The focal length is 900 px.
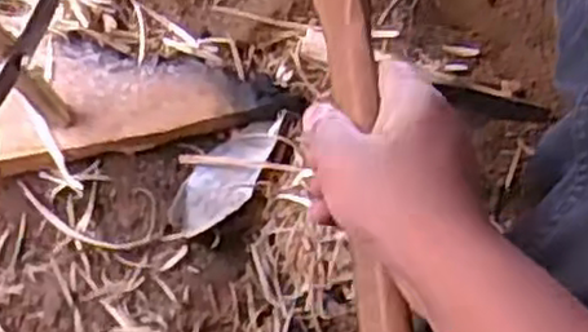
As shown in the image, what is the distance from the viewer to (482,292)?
1.142 feet

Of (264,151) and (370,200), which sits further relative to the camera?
(264,151)

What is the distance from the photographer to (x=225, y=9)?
59.4cm

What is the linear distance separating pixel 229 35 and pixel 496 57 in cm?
17.4

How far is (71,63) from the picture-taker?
580 millimetres

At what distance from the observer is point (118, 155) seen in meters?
0.58

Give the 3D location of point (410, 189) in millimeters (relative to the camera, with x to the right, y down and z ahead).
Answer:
(50, 10, 383)

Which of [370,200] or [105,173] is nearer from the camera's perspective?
[370,200]

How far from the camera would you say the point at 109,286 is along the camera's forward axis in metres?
0.56

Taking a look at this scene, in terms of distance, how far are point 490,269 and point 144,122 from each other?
0.28 meters

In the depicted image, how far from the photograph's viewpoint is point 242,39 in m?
0.59

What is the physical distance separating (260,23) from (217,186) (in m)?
0.11

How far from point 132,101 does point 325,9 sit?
0.14 meters

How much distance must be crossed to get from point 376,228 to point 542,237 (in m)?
0.09

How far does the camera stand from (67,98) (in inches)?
22.70

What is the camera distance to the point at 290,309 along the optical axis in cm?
54.1

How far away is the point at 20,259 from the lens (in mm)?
561

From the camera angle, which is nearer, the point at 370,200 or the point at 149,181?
the point at 370,200

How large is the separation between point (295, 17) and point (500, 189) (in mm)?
173

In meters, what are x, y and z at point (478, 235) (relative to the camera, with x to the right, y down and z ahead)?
(0.075, 0.028, 0.363)

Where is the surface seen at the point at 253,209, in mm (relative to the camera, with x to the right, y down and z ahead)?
(-25, 27, 557)
